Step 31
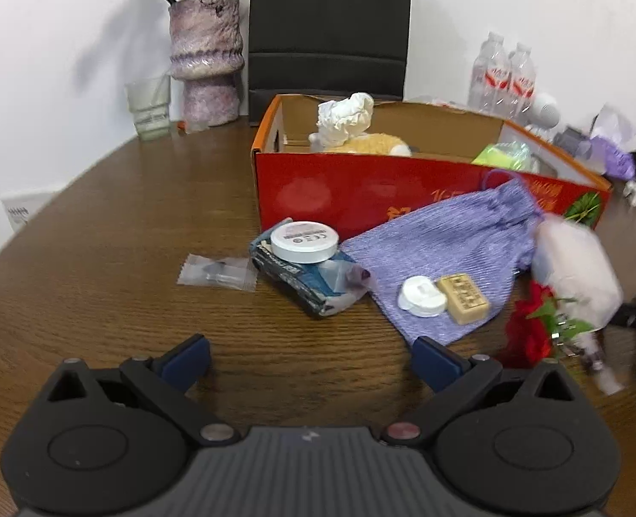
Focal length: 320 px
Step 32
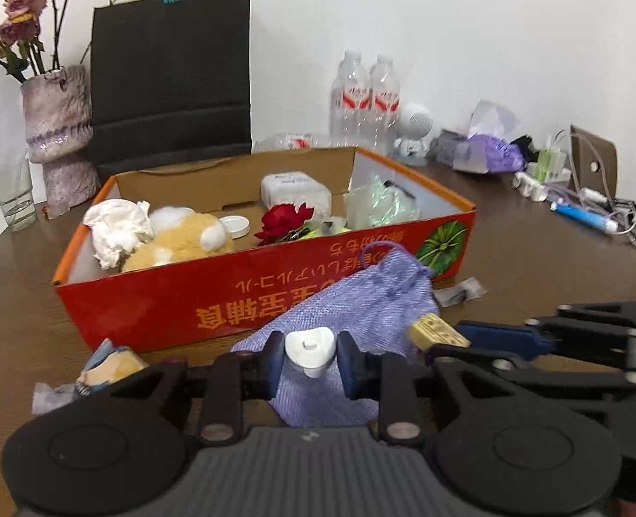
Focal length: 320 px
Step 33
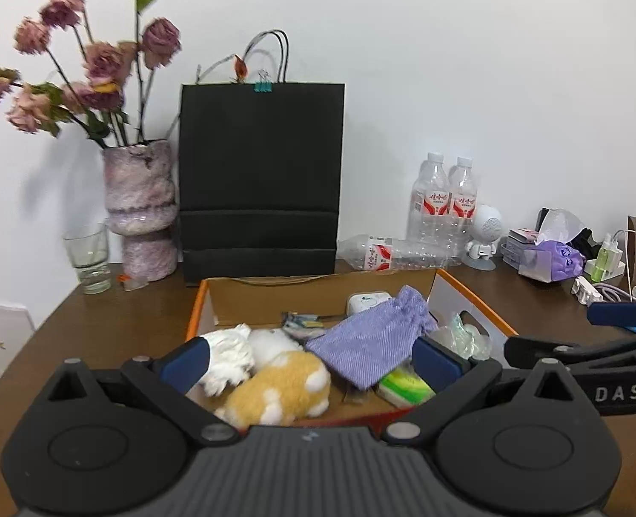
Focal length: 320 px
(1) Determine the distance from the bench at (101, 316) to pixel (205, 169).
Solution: It's about 28.0 cm.
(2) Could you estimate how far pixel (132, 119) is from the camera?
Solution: Approximately 49.1 cm.
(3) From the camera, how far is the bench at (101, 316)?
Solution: The bench at (101, 316) sits about 40.2 cm away.
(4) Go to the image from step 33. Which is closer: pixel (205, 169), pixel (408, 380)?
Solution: Looks like pixel (408, 380).
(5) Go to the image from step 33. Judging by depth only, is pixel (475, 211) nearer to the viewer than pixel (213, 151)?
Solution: Nope.
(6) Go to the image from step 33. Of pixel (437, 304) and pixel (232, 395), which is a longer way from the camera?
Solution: Looks like pixel (437, 304).
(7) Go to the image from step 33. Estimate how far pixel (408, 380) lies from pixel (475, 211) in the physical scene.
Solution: I'd say 45.9 cm.
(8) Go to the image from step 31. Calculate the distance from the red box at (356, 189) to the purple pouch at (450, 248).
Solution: Straight line: 7.7 cm.
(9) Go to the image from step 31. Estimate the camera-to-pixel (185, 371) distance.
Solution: Approximately 11.1 cm.
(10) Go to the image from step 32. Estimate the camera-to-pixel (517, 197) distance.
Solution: Estimated at 52.2 cm.
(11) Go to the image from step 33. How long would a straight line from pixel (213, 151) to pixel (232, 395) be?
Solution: Somewhere around 34.9 cm.
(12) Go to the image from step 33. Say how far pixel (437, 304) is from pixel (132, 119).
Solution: 62.8 cm
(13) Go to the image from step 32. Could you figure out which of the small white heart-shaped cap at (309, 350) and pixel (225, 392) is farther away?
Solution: Looks like the small white heart-shaped cap at (309, 350).
